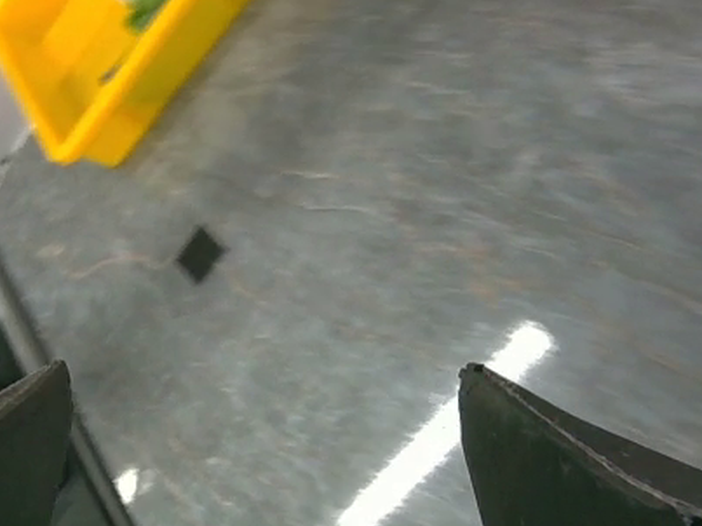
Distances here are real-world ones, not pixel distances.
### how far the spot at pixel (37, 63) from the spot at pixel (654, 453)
697 millimeters

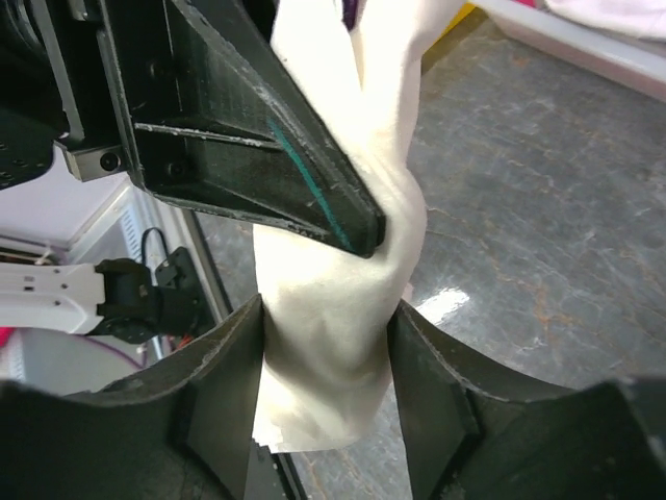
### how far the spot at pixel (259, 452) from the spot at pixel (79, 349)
413 millimeters

